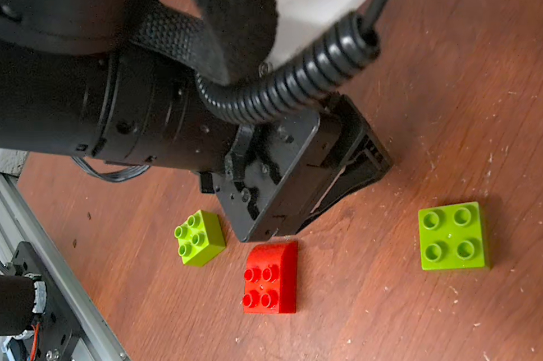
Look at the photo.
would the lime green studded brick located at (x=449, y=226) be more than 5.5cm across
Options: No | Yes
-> No
